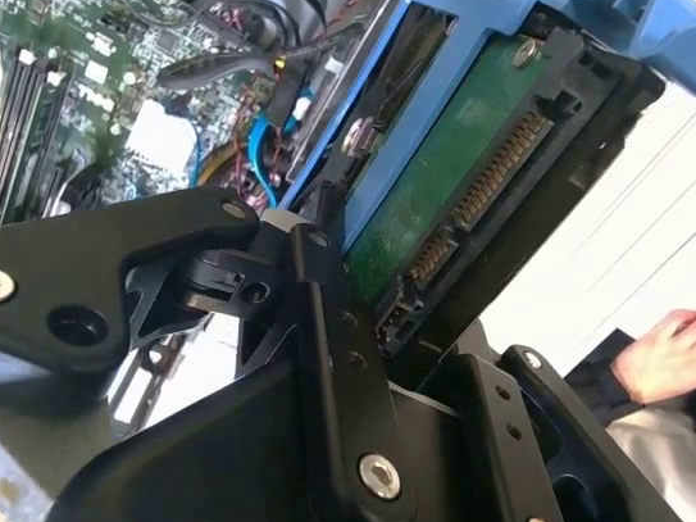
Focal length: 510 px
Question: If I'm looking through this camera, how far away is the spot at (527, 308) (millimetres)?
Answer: Roughly 482 millimetres.

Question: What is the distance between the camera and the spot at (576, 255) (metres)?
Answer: It's 0.452 metres away.

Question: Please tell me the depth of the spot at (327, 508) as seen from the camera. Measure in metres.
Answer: Looks like 0.063 metres.

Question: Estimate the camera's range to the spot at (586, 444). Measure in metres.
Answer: Somewhere near 0.100 metres.

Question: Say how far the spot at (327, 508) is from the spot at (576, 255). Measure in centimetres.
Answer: ~44.2 centimetres

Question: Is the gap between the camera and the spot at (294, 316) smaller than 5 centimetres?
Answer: No.

